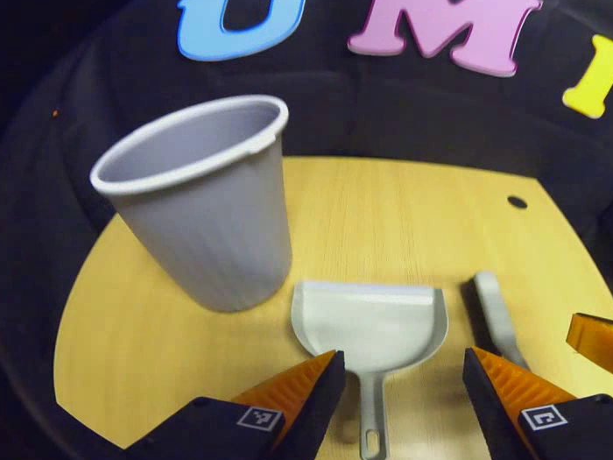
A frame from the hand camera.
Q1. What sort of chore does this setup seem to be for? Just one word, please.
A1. Cleaning

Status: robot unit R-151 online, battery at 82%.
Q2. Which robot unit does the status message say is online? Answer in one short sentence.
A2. The unit online is R-151.

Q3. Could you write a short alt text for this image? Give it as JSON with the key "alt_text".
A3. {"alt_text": "Gripper fingers with orange parts above a yellowish tabletop holding a grey bin, a dustpan and a grey-handled tool, with colourful letters on a dark backdrop."}

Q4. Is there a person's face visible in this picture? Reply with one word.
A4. No

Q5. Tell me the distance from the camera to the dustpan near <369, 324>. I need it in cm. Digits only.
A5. 21.5

